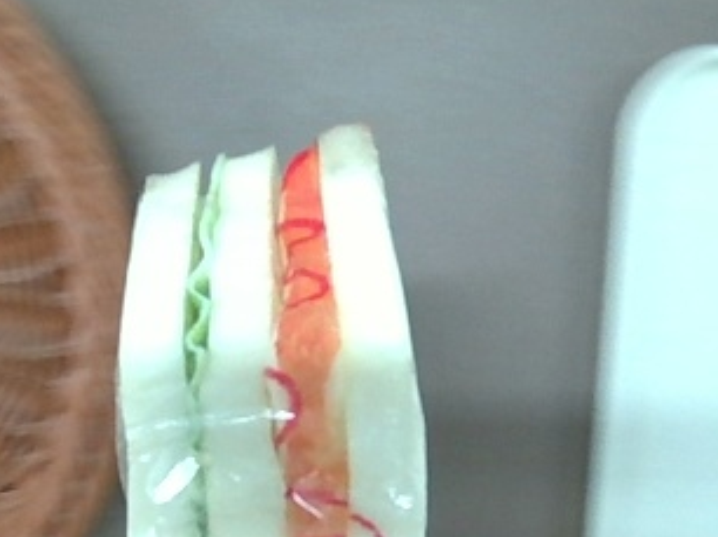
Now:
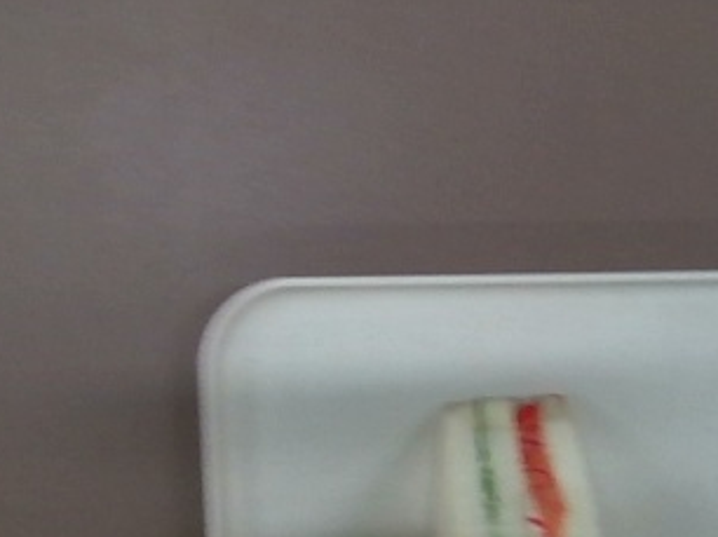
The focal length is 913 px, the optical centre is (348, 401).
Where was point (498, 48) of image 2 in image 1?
out of view
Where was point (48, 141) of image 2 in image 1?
out of view
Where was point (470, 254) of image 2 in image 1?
out of view
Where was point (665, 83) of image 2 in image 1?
out of view
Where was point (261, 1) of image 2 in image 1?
out of view
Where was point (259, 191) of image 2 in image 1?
out of view
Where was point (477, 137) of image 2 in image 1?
out of view
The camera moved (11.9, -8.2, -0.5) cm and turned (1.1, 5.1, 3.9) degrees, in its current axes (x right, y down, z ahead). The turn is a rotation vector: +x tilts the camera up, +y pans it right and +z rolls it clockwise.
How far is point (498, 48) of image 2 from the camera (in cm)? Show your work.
Match in image 1: out of view, so can't triangulate
Depth ≈ 34.4 cm
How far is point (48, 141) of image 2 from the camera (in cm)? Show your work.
Match in image 1: out of view, so can't triangulate
Depth ≈ 34.0 cm
